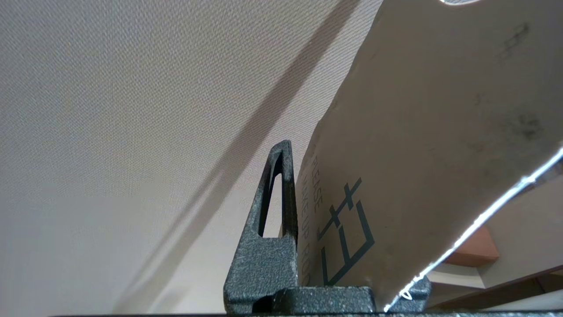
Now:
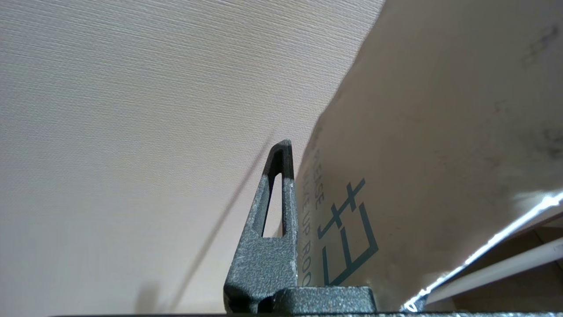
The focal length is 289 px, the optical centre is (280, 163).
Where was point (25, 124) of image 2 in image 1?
[139, 137]
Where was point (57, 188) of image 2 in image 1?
[138, 193]
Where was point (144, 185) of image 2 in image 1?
[214, 198]
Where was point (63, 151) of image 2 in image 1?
[159, 162]
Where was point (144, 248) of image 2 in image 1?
[188, 254]
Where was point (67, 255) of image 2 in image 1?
[117, 253]
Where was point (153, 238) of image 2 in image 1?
[200, 246]
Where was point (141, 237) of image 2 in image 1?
[189, 244]
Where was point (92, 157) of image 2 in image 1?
[181, 170]
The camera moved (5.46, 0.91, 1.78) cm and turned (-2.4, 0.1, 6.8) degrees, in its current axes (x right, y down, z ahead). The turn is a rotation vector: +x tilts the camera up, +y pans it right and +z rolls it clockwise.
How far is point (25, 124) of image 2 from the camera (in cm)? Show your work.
In image 1: (139, 137)
Lens distortion: small
Without the rotation = (139, 137) rotated by (2.4, -0.1, -6.8) degrees = (135, 142)
Disparity in x = 135 - 25 = 110 px
Pixels from centre = 135 - 280 = -145 px
Depth = (focal length · move right - pixels from centre · move ahead) / disparity = (289 · 5.46 - (-145) · 1.78) / 110 = (1577.94 - (-258.1)) / 110 = 1836.04 / 110 = 16.7 cm
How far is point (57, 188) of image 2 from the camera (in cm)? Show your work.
In image 1: (138, 193)
Lens distortion: small
Without the rotation = (138, 193) rotated by (2.4, -0.1, -6.8) degrees = (142, 197)
Disparity in x = 142 - 57 = 85 px
Pixels from centre = 142 - 280 = -138 px
Depth = (focal length · move right - pixels from centre · move ahead) / disparity = (289 · 5.46 - (-138) · 1.78) / 85 = (1577.94 - (-245.64)) / 85 = 1823.58 / 85 = 21.5 cm
